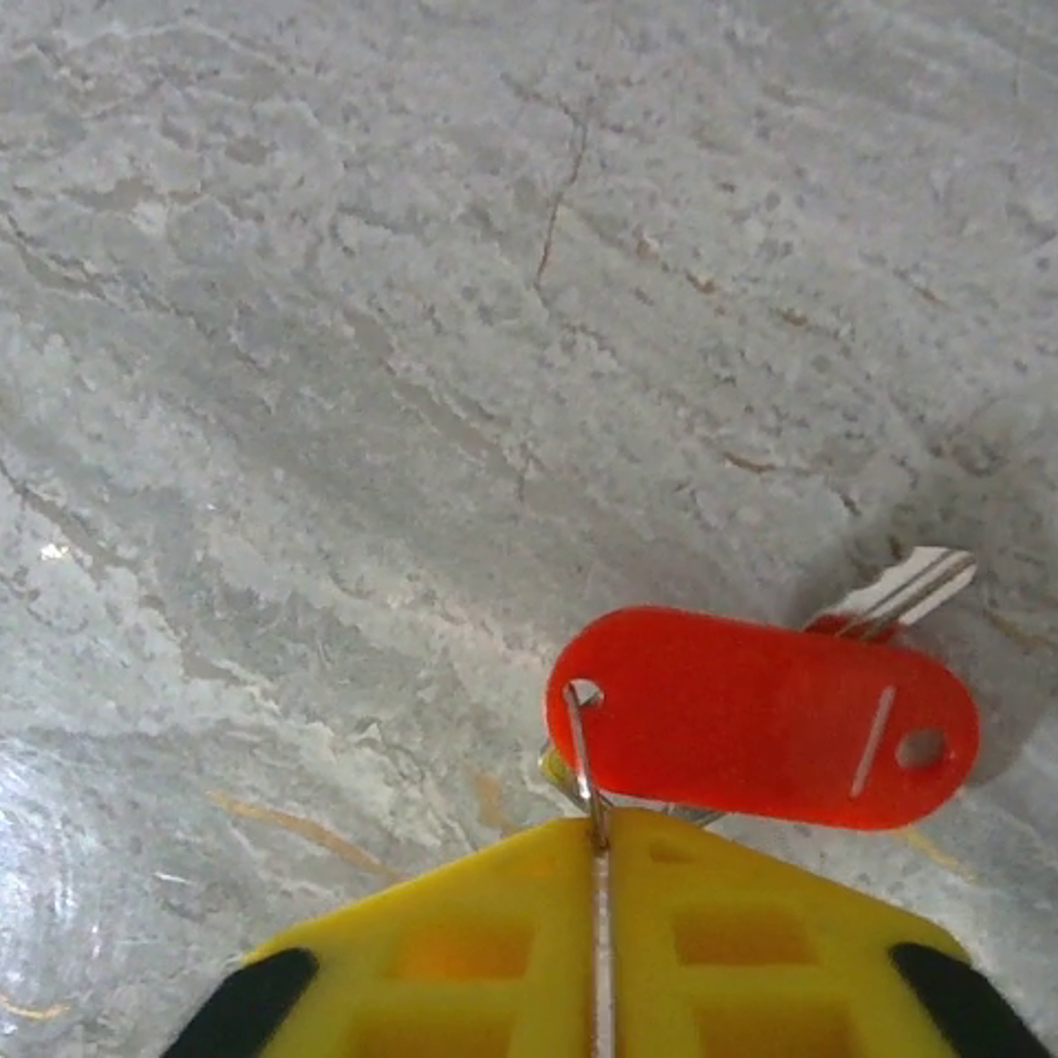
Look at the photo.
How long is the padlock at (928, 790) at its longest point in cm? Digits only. not found
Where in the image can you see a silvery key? (913, 585)
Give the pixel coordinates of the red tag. (768, 717)
